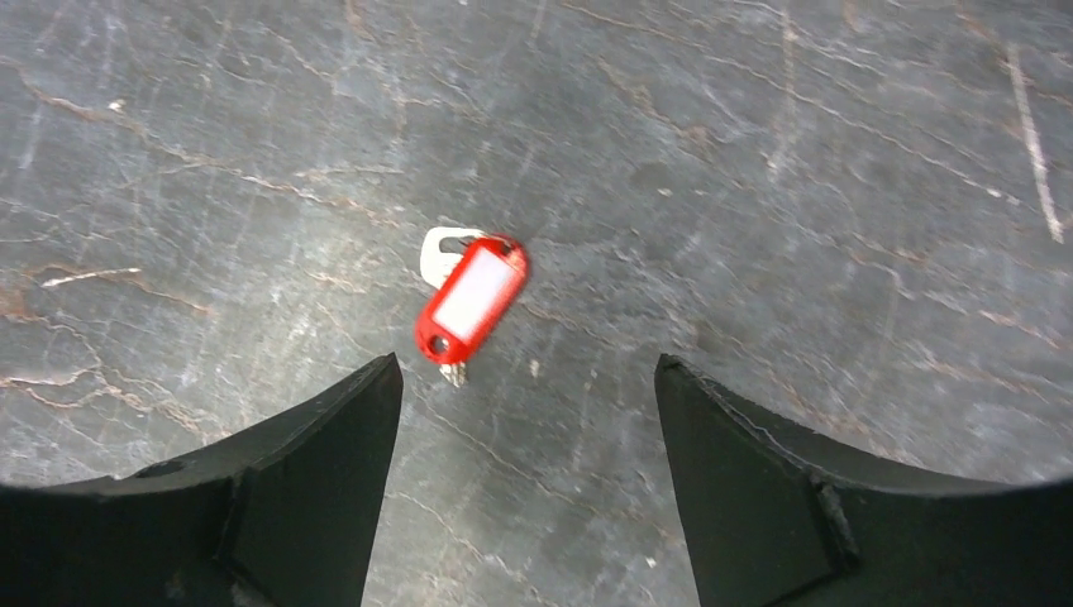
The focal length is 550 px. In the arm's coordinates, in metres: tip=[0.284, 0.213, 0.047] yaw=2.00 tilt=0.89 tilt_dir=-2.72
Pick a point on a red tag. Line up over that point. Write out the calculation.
Red tag: at (459, 316)
Going straight down, the gripper lands at: (527, 354)
Error right in the image ~ -0.022 m
Error up in the image ~ 0.014 m
Image right, in the arm's axes = (cos(yaw), sin(yaw)) = (cos(2.00), sin(2.00)) = (-0.416, 0.909)
Image up, in the arm's axes = (-sin(yaw), cos(yaw)) = (-0.909, -0.416)
Move = error right * image right + error up * image up = -0.022 * (-0.416, 0.909) + 0.014 * (-0.909, -0.416) = (-0.004, -0.026) m
Target = tip + move = (0.284, 0.213) + (-0.004, -0.026) = (0.280, 0.187) m
Distance to move = sqrt((-0.004)**2 + (-0.026)**2) = 0.026 m
Already lined up (within 0.02 m)? 0.026 >= 0.02, so no
